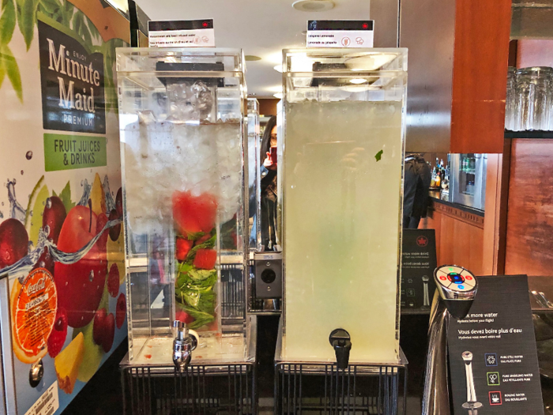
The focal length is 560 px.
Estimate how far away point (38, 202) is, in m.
0.88
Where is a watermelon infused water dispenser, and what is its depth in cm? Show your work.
Location: (183, 202)
Endpoints: (181, 48), (183, 368)
Size in the image = √((183 − 181)² + (368 − 48)²) = 320 px
Real size ≈ 54.0 cm
Depth = focal length × real size / size in the image = 560 × 54.0 / 320 = 94.5 cm
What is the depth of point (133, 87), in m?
0.94
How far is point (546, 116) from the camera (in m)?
1.23
